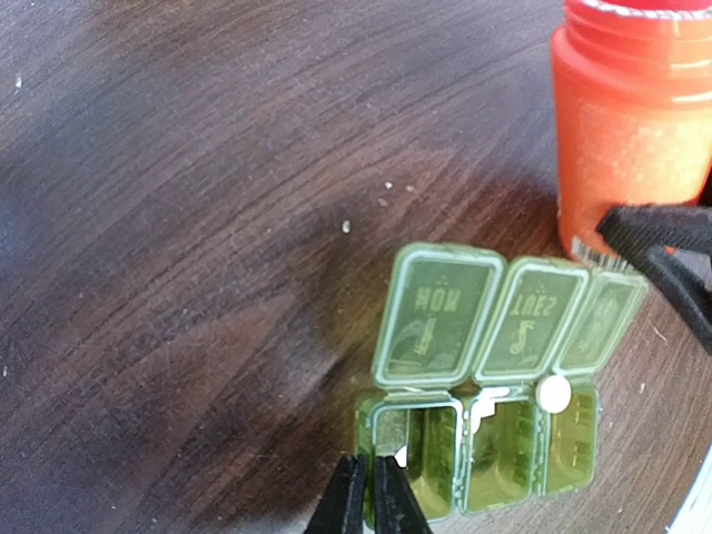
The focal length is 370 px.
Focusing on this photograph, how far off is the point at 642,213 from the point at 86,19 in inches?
8.59

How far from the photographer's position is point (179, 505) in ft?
0.31

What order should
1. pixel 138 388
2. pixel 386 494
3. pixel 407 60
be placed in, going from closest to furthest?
pixel 386 494 < pixel 138 388 < pixel 407 60

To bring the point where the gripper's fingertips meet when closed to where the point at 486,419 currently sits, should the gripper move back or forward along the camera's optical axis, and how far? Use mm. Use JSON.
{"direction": "forward", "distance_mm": 19}

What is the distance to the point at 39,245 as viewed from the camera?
0.09m

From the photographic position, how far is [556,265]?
91mm

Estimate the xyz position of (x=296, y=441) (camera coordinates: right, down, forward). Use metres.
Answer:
(-0.021, 0.051, 0.107)

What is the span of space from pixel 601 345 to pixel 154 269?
0.15 meters

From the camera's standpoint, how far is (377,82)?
0.13 m

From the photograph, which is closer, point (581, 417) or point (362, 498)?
point (362, 498)

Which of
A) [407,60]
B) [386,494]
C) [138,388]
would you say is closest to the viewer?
[386,494]

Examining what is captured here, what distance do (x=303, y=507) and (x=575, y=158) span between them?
13.5 cm

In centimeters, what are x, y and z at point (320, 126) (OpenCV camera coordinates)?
(-1.6, -5.3, 12.3)

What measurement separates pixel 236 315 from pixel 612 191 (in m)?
0.12

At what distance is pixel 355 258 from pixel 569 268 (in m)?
0.07

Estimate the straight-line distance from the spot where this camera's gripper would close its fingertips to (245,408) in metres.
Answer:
0.04

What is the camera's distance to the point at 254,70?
12.0 centimetres

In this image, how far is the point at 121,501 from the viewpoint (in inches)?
3.50

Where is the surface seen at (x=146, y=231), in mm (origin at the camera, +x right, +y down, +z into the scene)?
(-69, -14, 104)

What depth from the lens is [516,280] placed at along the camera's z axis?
89 millimetres

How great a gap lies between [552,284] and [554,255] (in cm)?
6.0

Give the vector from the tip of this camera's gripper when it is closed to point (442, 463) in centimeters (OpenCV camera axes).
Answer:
(2.1, 0.2, 0.7)

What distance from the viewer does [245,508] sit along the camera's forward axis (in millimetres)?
100

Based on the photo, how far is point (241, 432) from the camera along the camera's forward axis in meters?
0.10

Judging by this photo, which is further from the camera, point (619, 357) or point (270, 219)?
point (619, 357)

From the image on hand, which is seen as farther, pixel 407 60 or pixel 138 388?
pixel 407 60

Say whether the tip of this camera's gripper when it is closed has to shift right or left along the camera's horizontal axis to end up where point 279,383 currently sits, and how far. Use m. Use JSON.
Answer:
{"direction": "left", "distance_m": 0.027}
